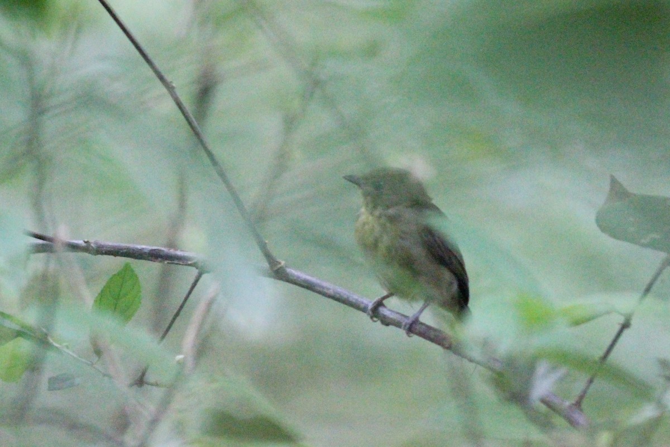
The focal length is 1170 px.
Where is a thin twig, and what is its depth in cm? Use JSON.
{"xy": [338, 296], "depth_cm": 67.5}
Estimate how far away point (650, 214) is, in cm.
38.5
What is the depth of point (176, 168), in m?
0.426
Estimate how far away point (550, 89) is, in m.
0.356
